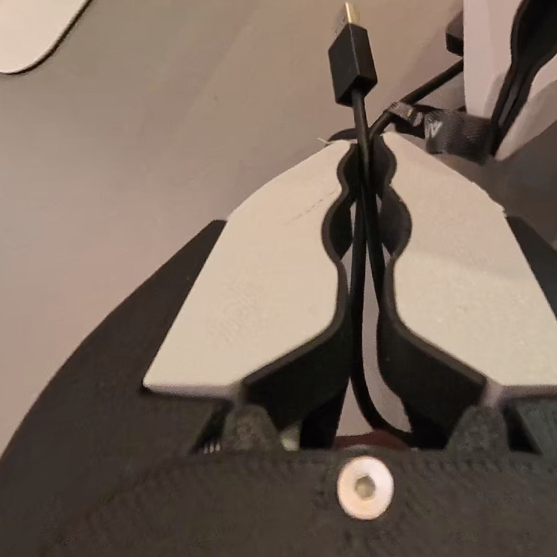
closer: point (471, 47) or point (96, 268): Point (471, 47).
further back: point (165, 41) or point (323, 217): Point (165, 41).
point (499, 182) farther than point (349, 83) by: 36 millimetres.
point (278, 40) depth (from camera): 224 millimetres.
